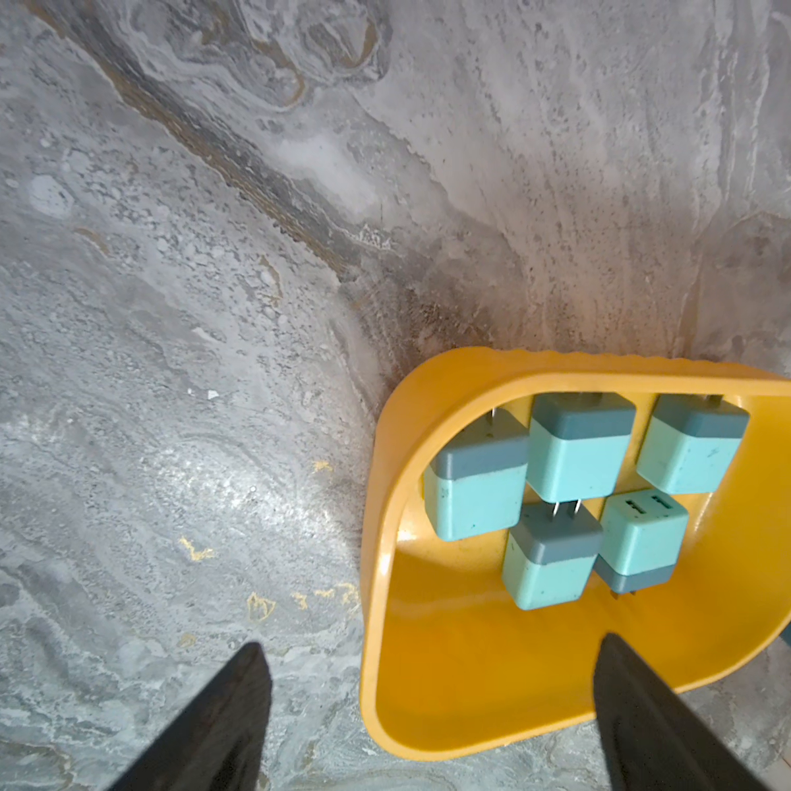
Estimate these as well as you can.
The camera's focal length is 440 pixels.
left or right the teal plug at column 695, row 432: Right
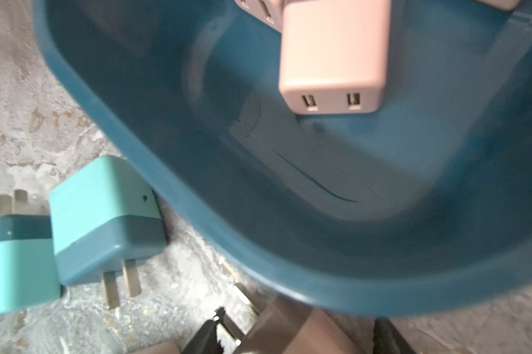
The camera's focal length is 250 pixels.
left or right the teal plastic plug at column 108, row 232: Left
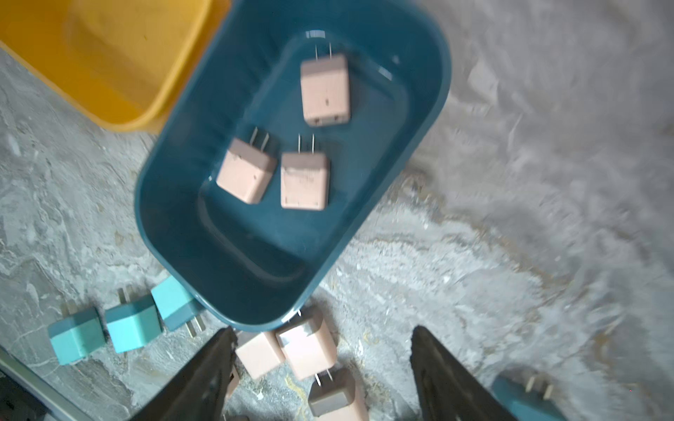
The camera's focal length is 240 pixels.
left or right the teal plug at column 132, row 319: Left
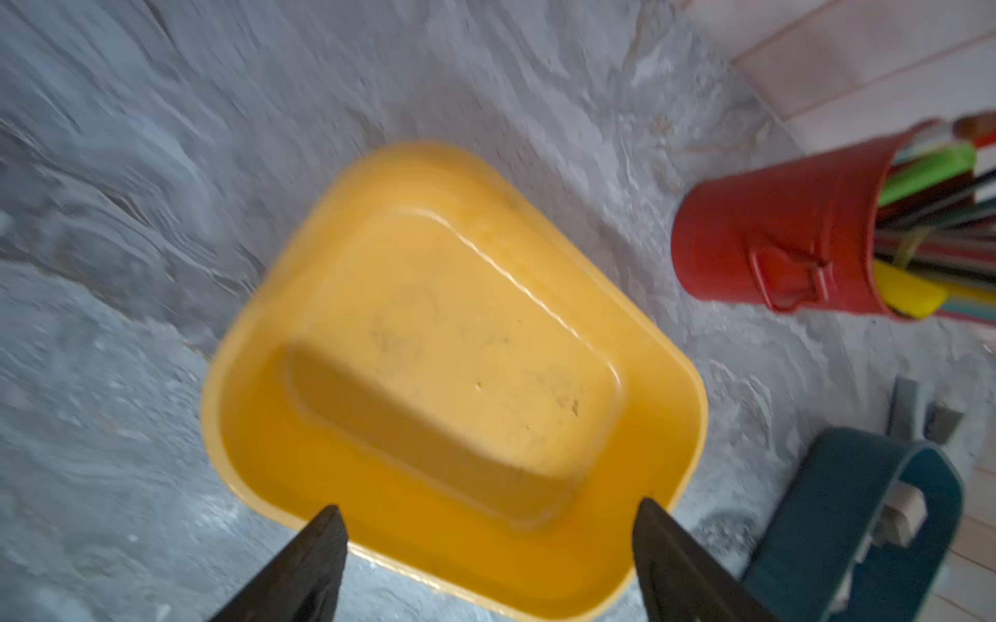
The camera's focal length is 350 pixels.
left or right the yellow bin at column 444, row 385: Left
